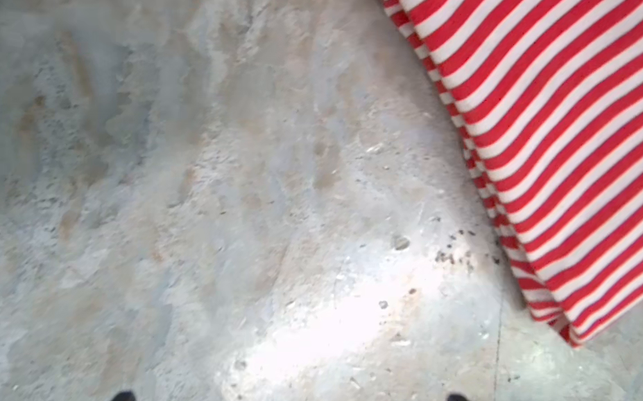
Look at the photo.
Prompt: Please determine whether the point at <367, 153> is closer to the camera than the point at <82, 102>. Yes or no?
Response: No

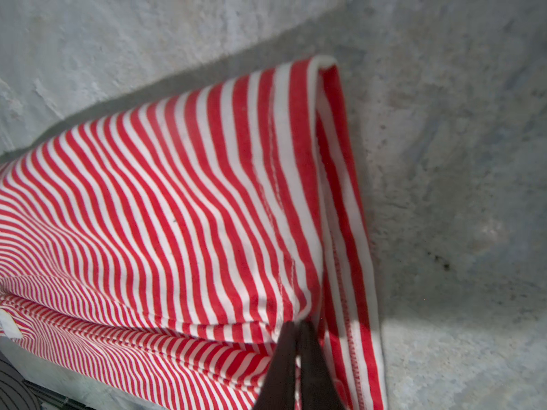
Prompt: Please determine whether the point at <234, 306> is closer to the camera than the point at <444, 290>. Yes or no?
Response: No

